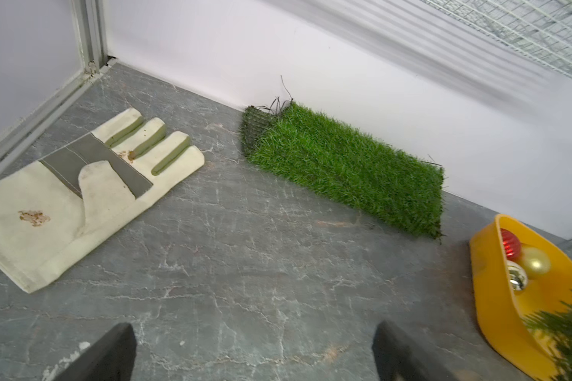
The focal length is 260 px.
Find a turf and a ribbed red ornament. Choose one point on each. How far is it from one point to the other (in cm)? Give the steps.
Turf: at (299, 145), depth: about 40.8 cm
Ribbed red ornament: at (513, 245), depth: about 46.2 cm
Difference in the image plane: about 42.6 cm
Depth difference = 46.2 - 40.8 = 5.4 cm
Distance = sqrt(difference in the image plane^2 + depth difference^2) = sqrt(42.6^2 + 5.4^2) = 42.9 cm
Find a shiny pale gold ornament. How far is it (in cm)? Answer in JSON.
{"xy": [536, 263], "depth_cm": 46.0}
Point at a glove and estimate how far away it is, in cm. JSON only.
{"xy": [38, 218], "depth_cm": 27.4}
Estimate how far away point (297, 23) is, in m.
0.416
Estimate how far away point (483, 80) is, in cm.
43.3
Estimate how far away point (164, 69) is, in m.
0.498
